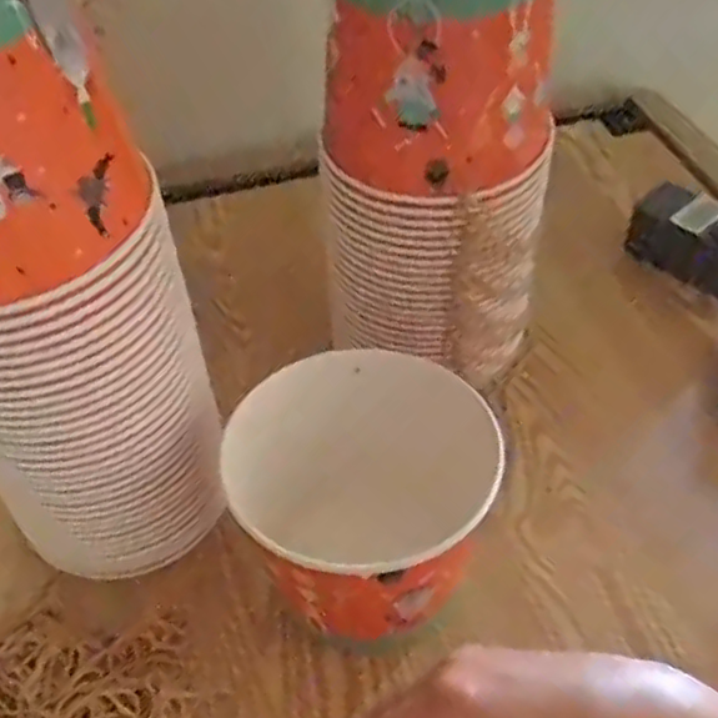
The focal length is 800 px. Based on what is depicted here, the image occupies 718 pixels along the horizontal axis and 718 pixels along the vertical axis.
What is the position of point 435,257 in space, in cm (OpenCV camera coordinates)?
(5.3, -6.8, 58.2)

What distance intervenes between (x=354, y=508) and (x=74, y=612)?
8.25 inches

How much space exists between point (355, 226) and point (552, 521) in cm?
26.2

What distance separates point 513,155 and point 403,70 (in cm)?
9.6

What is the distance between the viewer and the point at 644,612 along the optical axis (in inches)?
21.33

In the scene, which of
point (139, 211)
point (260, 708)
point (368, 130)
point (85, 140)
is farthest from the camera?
point (368, 130)

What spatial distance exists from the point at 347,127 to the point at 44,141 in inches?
9.59

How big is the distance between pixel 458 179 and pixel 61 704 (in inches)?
16.24

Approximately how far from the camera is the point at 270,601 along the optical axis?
545 millimetres

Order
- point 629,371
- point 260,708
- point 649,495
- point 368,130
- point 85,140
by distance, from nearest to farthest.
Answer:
1. point 85,140
2. point 260,708
3. point 368,130
4. point 649,495
5. point 629,371

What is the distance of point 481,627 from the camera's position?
52.0 cm

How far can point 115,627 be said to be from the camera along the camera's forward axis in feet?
1.711

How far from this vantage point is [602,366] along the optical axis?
0.706m

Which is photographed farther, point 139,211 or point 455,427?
point 455,427

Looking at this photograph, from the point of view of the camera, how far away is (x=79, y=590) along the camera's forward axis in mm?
543

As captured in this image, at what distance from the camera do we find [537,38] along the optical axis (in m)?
0.509

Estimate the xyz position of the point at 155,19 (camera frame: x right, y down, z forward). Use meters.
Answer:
(-0.296, -0.482, 1.217)

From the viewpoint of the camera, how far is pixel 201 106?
4.192 feet

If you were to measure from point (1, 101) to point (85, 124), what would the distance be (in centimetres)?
4.6

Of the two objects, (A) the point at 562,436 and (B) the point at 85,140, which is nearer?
(B) the point at 85,140

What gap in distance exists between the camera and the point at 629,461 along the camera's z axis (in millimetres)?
630

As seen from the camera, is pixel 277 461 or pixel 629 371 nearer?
pixel 277 461

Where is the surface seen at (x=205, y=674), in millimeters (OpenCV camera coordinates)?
(-101, 209, 501)
